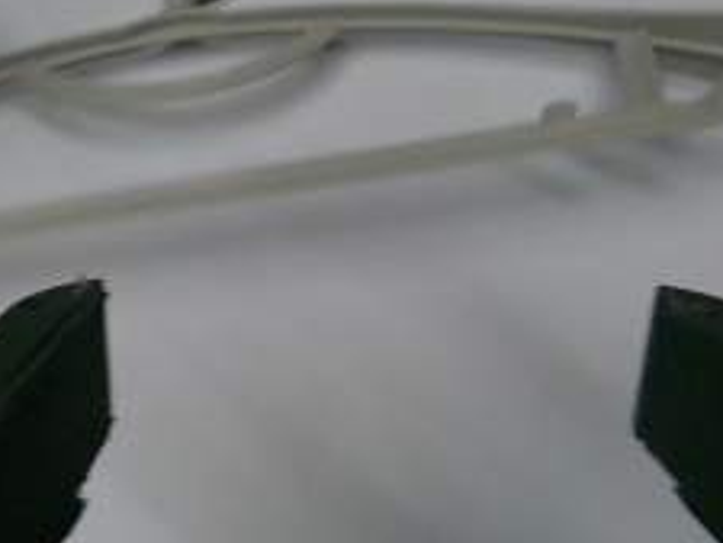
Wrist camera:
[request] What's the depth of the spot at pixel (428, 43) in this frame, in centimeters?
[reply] Depth: 26.4 cm.
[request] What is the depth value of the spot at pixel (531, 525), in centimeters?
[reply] Looks like 16.6 cm.
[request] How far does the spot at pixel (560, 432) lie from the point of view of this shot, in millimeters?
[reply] Looks like 178 mm.
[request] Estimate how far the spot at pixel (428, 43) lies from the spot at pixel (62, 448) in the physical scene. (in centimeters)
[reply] Roughly 22.2 cm.
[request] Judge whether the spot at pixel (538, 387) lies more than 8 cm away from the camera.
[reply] yep
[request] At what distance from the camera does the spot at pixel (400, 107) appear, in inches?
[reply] Close to 9.6 in.
